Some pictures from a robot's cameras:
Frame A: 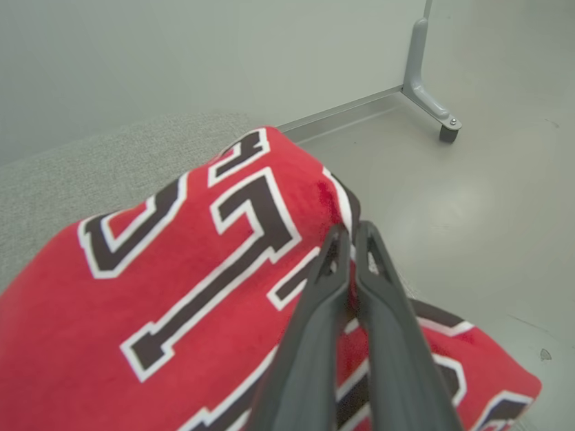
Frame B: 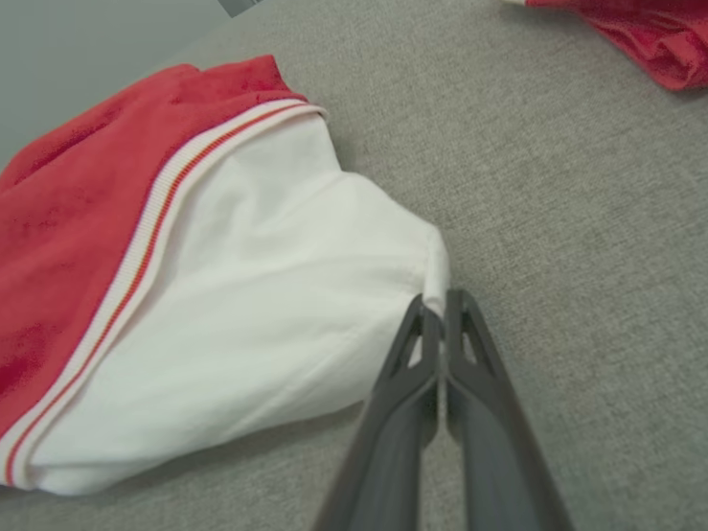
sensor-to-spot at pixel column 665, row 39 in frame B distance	0.124 m.
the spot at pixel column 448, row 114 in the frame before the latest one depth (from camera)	0.816 m.
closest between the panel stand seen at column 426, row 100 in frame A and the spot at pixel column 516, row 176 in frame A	The spot at pixel column 516, row 176 in frame A.
